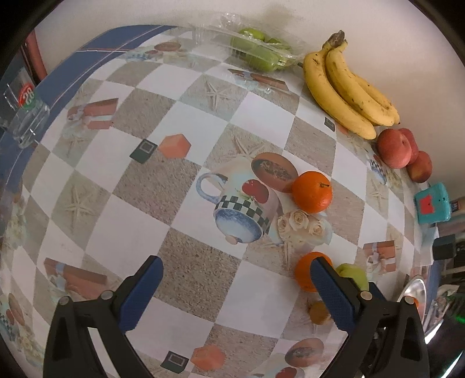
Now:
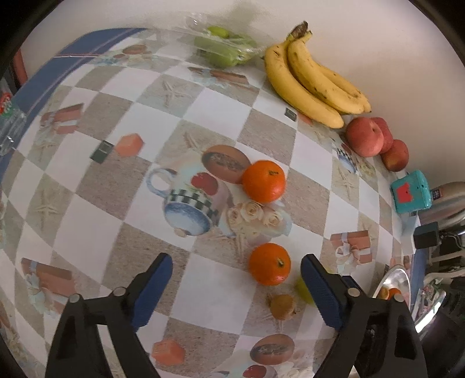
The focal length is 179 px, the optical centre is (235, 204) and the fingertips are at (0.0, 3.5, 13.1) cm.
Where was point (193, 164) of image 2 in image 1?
[243, 170]
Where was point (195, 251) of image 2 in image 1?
[246, 258]
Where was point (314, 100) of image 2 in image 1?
[351, 111]
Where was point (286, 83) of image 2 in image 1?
[325, 92]
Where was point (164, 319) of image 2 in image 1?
[209, 325]
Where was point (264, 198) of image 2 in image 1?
[314, 209]
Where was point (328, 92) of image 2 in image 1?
[364, 104]
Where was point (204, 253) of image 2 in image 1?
[254, 260]
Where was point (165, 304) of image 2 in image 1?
[211, 310]
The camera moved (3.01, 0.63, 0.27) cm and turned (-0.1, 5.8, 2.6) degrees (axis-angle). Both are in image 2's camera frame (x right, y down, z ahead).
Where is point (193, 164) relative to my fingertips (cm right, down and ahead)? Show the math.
Same point in image 1: (243, 170)
Lens distortion: too large to triangulate
Depth ≈ 16.7 cm
Right of the camera ≈ -4.1 cm
Down from the camera ≈ -3.9 cm
Offset = (right, down, depth) - fingertips = (-4.1, -3.9, 16.7) - (0.0, 3.5, 13.1) = (-4.1, -7.4, 3.6) cm
Between the fingers? no
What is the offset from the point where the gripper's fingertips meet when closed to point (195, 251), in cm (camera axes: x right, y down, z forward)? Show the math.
Same point in image 1: (246, 258)
Lens distortion: small
With the camera's turn undone = (246, 258) rotated by (0.1, -5.8, -2.6) degrees = (230, 257)
Parallax in x = 230 - 195 = 35 px
Pixels from centre = 230 - 235 = -5 px
Depth = (focal length · move right - pixels from centre · move ahead) / parallax = (179 · 3.01 - (-5) · 0.27) / 35 = (538.79 - (-1.35)) / 35 = 540.14 / 35 = 15.4 cm
Right of the camera ≈ -3.6 cm
Down from the camera ≈ 4.2 cm
Offset = (right, down, depth) - fingertips = (-3.6, 4.2, 15.4) - (0.0, 3.5, 13.1) = (-3.6, 0.7, 2.3) cm
Between the fingers? no
